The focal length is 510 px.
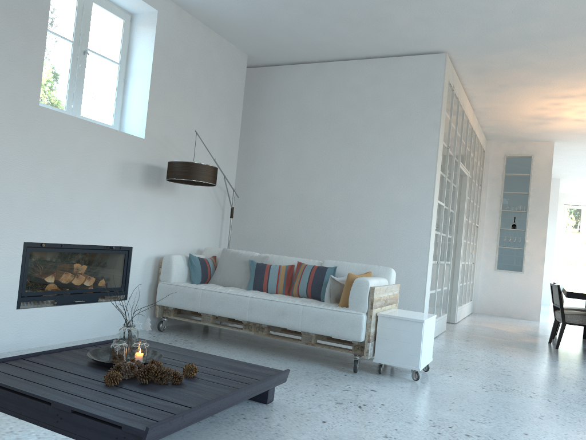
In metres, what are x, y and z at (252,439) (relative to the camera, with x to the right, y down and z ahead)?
(-0.20, 1.06, 2.54)

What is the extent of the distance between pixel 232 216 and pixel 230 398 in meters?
3.53

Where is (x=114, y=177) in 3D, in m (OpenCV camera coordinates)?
(-1.58, -0.43, 4.49)

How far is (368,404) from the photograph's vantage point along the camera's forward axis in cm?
329

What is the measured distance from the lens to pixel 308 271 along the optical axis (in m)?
4.79

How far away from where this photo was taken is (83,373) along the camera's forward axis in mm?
2703

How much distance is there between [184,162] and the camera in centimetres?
459

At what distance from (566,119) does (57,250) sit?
725cm

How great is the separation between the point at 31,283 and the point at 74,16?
2.31 metres

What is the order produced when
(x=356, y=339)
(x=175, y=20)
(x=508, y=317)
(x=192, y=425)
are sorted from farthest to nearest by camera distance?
(x=508, y=317), (x=175, y=20), (x=356, y=339), (x=192, y=425)

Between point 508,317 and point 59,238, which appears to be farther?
point 508,317

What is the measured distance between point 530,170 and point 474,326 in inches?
135

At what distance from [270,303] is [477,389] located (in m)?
1.78

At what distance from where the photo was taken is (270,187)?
6389mm

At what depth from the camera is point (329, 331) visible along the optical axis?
13.5 feet

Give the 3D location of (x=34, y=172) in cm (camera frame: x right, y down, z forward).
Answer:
(-193, -40, 379)

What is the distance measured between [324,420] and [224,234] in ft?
11.4

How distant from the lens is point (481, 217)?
31.1 feet

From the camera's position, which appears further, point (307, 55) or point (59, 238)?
point (307, 55)

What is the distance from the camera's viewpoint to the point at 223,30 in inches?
220

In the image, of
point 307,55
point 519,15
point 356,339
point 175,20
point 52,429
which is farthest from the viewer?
point 307,55

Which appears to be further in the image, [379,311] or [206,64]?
[206,64]

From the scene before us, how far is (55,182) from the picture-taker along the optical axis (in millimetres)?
3957
